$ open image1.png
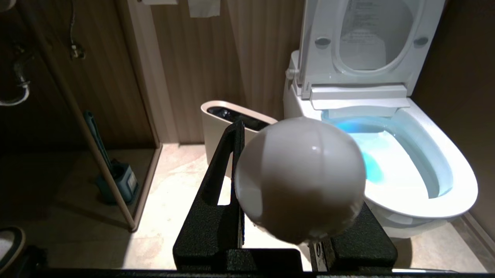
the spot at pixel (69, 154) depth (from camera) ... 1.193 m
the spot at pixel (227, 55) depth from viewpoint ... 0.983 m
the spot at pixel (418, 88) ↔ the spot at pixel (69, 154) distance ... 1.638 m
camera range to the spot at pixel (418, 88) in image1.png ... 1.087 m
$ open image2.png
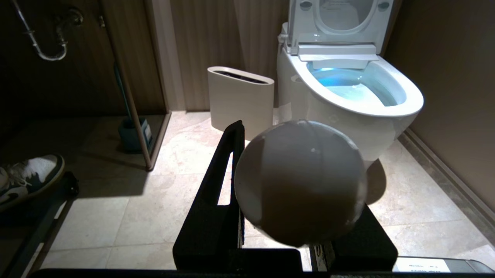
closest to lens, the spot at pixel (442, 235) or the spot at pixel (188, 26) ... the spot at pixel (442, 235)
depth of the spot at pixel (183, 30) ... 1.165 m
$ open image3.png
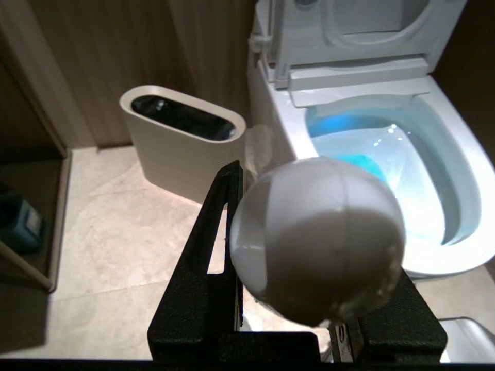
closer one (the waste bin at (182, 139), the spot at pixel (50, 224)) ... the waste bin at (182, 139)
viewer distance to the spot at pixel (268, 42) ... 0.682 m
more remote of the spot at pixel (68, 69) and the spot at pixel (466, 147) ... the spot at pixel (68, 69)
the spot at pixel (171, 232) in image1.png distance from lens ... 0.894 m
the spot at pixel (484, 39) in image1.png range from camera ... 0.802 m
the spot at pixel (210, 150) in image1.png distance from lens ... 1.064 m
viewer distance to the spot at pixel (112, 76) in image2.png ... 1.264 m
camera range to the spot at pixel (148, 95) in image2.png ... 1.347 m
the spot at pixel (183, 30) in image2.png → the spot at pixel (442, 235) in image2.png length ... 1.305 m
